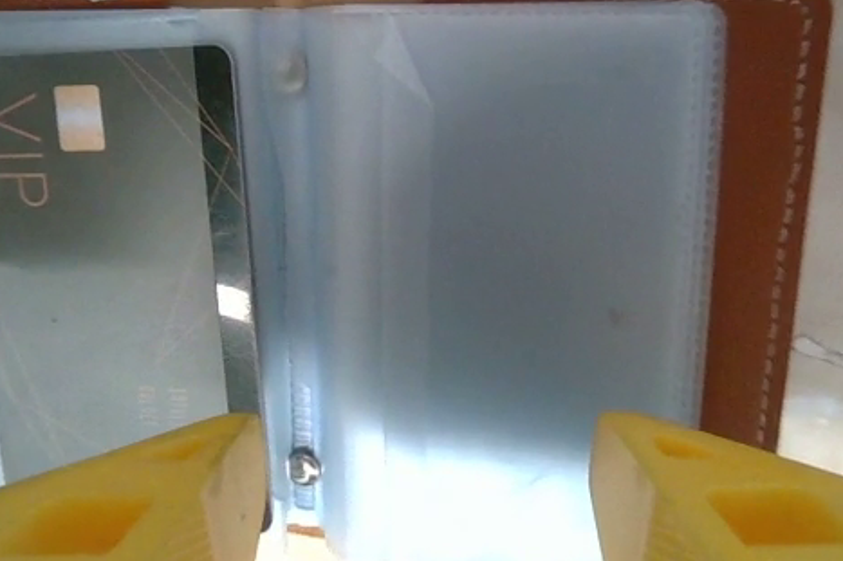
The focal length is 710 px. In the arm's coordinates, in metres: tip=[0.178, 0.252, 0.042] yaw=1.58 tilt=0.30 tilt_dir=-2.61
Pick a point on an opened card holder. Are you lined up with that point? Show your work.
Opened card holder: at (569, 264)
Going straight down, the gripper lands at: (447, 378)
Offset right in the picture ≈ 0.018 m
Offset up in the picture ≈ 0.019 m
Picture right, in the arm's axes = (cos(yaw), sin(yaw)) = (cos(1.58), sin(1.58)) = (-0.009, 1.000)
Picture up, in the arm's axes = (-sin(yaw), cos(yaw)) = (-1.000, -0.009)
Move = offset right × picture right + offset up × picture up = 0.018 × (-0.009, 1.000) + 0.019 × (-1.000, -0.009) = (-0.019, 0.018) m
Target = tip + move = (0.178, 0.252) + (-0.019, 0.018) = (0.159, 0.270) m
Length of the move = √((-0.019)² + 0.018²) = 0.026 m
Lined up (within 0.02 m)? 0.026 ≥ 0.02, so no
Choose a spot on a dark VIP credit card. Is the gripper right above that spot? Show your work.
Dark VIP credit card: at (82, 188)
Going straight down, the gripper lands at: (447, 378)
Offset right in the picture ≈ -0.063 m
Offset up in the picture ≈ 0.029 m
Picture right, in the arm's axes = (cos(yaw), sin(yaw)) = (cos(1.58), sin(1.58)) = (-0.009, 1.000)
Picture up, in the arm's axes = (-sin(yaw), cos(yaw)) = (-1.000, -0.009)
Move = offset right × picture right + offset up × picture up = -0.063 × (-0.009, 1.000) + 0.029 × (-1.000, -0.009) = (-0.028, -0.063) m
Target = tip + move = (0.178, 0.252) + (-0.028, -0.063) = (0.150, 0.189) m
Length of the move = √((-0.028)² + (-0.063)²) = 0.069 m
Lined up (within 0.02 m)? 0.069 ≥ 0.02, so no
